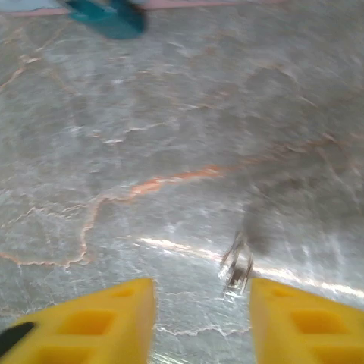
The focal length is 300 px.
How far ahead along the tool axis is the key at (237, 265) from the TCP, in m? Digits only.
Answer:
0.05
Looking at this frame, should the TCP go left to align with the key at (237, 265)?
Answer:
nope
